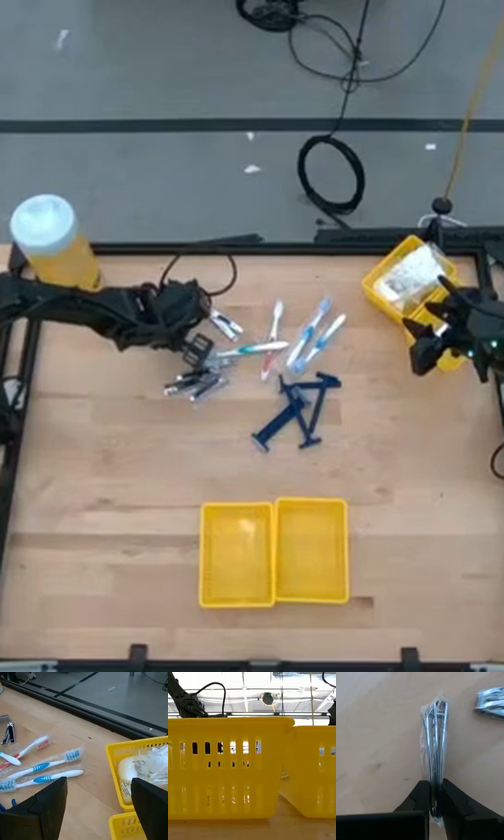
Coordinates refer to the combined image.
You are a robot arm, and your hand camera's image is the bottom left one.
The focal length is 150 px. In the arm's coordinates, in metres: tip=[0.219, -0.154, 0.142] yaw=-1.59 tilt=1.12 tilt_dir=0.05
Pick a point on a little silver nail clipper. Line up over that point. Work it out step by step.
Little silver nail clipper: at (9, 731)
Where the gripper would land: (103, 838)
Offset right in the picture ≈ -0.221 m
Offset up in the picture ≈ 0.251 m
Picture right, in the arm's axes = (cos(yaw), sin(yaw)) = (cos(-1.59), sin(-1.59)) = (-0.019, -1.000)
Picture up, in the arm's axes = (-sin(yaw), cos(yaw)) = (1.000, -0.019)
Move = offset right * picture right + offset up * picture up = -0.221 * (-0.019, -1.000) + 0.251 * (1.000, -0.019) = (0.255, 0.216) m
Goal = tip + move = (0.219, -0.154) + (0.255, 0.216) = (0.474, 0.062) m
Length of the move = sqrt(0.255^2 + 0.216^2) = 0.334 m
Lined up already (within 0.02 m)? 0.334 >= 0.02, so no
